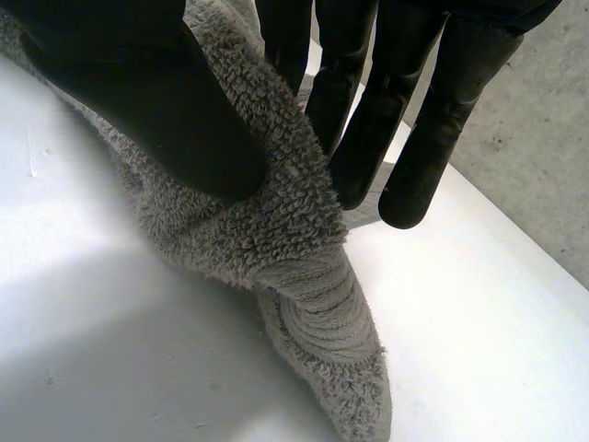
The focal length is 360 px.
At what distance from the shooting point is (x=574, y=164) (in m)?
0.53

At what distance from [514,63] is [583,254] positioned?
30.7cm

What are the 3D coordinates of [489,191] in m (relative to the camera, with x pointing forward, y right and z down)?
(0.601, 0.330, -0.043)

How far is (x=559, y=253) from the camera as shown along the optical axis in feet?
1.82

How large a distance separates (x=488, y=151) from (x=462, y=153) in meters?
0.04

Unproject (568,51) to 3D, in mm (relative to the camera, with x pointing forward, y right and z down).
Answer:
(512, 394, -238)

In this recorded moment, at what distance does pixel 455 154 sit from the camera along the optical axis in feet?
2.04

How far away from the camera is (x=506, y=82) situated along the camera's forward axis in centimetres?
56.2

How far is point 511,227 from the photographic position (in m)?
0.55

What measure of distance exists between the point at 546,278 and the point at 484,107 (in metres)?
0.29

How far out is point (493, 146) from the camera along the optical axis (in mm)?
586

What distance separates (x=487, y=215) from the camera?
1.693 feet

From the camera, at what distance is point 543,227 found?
56.3cm

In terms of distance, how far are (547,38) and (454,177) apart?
23.3 centimetres

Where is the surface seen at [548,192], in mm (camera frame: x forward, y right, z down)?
(552, 396, -39)

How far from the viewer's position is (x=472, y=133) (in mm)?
602

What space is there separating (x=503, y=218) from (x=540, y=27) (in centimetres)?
28.5

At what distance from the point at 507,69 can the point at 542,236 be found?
26.6 cm
